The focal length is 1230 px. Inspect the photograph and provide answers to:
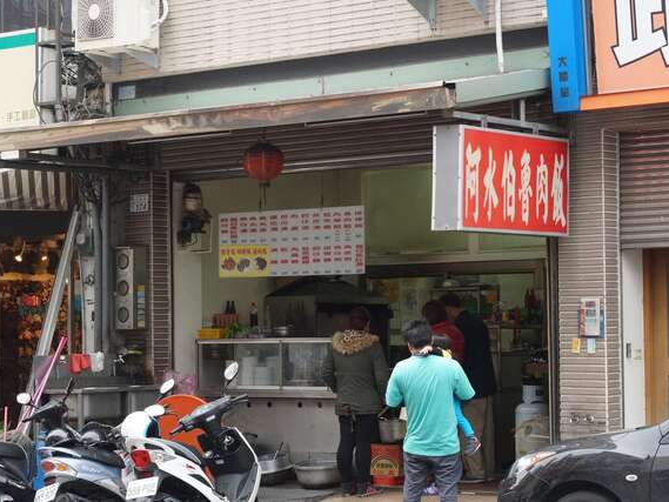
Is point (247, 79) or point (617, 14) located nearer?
point (617, 14)

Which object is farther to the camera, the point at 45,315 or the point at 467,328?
the point at 45,315

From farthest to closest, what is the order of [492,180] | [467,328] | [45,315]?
[45,315], [467,328], [492,180]

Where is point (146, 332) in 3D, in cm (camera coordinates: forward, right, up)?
(1307, -200, -86)

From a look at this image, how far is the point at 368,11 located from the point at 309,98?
2012 millimetres

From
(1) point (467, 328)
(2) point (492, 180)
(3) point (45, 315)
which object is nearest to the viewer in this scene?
(2) point (492, 180)

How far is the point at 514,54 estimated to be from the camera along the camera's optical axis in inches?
432

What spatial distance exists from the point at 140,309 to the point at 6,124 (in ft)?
8.61

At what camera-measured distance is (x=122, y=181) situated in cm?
1319

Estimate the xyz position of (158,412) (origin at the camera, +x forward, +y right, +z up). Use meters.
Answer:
(9.27, -1.33, -1.22)

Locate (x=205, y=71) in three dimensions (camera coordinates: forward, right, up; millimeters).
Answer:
(12584, -1324, 1842)

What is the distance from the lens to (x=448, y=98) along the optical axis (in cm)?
930

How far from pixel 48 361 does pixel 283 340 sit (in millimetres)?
2446

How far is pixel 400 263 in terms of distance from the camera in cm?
1492

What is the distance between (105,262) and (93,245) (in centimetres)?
28

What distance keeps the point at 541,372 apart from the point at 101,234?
189 inches

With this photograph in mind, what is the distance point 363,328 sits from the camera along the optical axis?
11.9 metres

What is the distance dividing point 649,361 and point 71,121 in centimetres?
595

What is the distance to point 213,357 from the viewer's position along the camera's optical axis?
13389 mm

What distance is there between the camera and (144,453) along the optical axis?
8896 millimetres

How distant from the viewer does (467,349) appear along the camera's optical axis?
485 inches

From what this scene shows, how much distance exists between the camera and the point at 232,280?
13983 millimetres

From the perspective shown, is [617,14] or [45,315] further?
[45,315]
